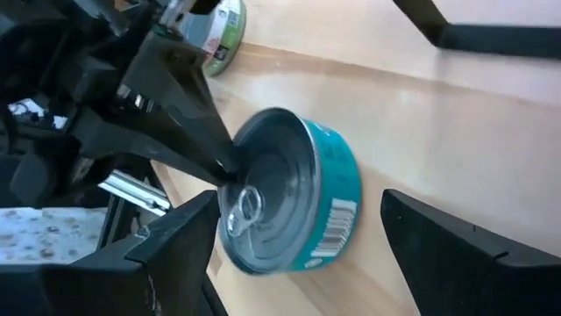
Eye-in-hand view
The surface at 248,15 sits 26 cm from the camera.
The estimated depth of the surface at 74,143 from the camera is 17 cm.
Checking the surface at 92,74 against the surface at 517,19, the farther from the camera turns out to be the surface at 92,74.
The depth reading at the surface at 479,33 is 11 cm.
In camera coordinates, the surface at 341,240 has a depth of 13 cm.
